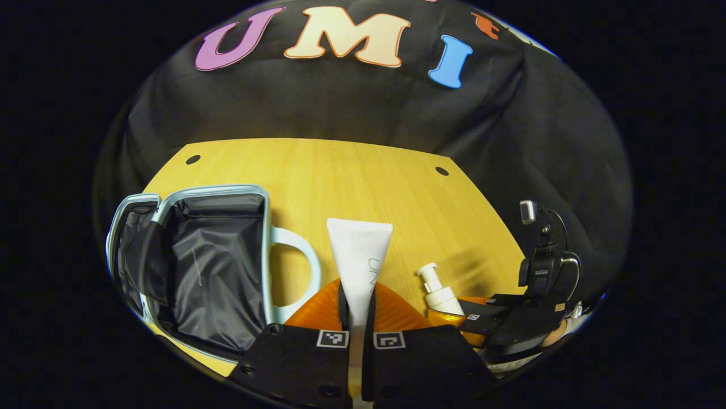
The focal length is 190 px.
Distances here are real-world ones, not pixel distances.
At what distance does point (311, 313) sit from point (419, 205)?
1.250ft

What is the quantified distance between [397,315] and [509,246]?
0.495m

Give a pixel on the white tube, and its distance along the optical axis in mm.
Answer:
(359, 250), 129 mm

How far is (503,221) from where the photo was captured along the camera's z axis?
2.619ft

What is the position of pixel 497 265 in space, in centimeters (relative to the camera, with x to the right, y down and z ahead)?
(32.3, 15.5, 32.6)

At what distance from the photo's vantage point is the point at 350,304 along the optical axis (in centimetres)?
10.7

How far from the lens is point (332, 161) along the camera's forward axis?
484 mm

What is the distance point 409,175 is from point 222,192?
466 millimetres

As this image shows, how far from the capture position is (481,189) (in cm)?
77.4

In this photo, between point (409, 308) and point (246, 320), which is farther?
point (246, 320)

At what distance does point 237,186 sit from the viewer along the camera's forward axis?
9.53 inches

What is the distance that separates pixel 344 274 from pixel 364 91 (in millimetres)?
577

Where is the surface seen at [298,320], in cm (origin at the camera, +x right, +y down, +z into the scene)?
(-3.5, 6.9, 7.7)

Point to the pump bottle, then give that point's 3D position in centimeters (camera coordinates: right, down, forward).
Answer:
(440,295), at (11.7, 14.8, 22.6)

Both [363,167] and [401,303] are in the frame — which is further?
[363,167]

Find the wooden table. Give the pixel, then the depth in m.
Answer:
(351,176), 0.448 m

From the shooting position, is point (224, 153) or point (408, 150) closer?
point (224, 153)

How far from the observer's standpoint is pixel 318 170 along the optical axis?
17.34 inches

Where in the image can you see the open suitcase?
(193,267)

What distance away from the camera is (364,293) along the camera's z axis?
0.113m

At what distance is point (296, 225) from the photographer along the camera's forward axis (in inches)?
12.11
